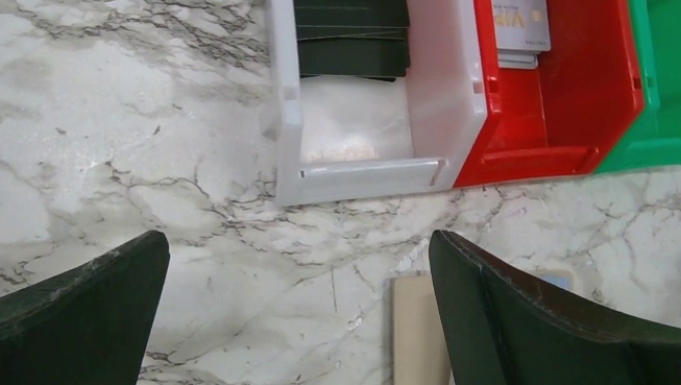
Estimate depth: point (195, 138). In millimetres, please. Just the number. 289
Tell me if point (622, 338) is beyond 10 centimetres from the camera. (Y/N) N
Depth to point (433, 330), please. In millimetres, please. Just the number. 333
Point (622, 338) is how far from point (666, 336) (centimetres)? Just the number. 0.7
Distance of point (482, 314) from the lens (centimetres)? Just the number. 10.6
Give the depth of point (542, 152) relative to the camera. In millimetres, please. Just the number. 315
